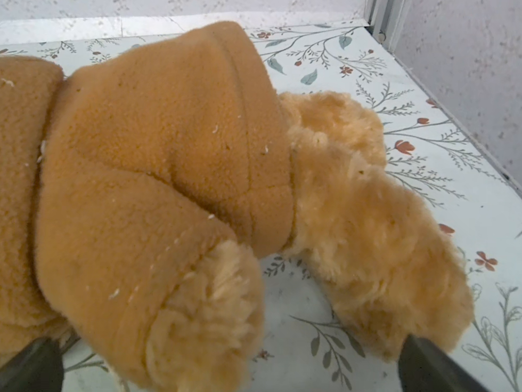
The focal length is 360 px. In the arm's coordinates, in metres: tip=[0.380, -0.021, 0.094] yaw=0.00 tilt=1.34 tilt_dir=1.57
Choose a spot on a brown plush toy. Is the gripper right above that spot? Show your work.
Brown plush toy: at (113, 175)
Where the gripper would land: (234, 361)
Offset right in the image ≈ -0.039 m
Offset up in the image ≈ 0.044 m
Image right, in the arm's axes = (cos(yaw), sin(yaw)) = (cos(0.00), sin(0.00)) = (1.000, 0.000)
Image up, in the arm's axes = (-sin(yaw), cos(yaw)) = (0.000, 1.000)
Move = offset right × image right + offset up × image up = -0.039 × (1.000, 0.000) + 0.044 × (0.000, 1.000) = (-0.039, 0.044) m
New position = tip + move = (0.380, -0.021) + (-0.039, 0.044) = (0.341, 0.023) m
Distance to move = √((-0.039)² + 0.044²) = 0.059 m
Lined up (within 0.02 m)? 0.059 ≥ 0.02, so no
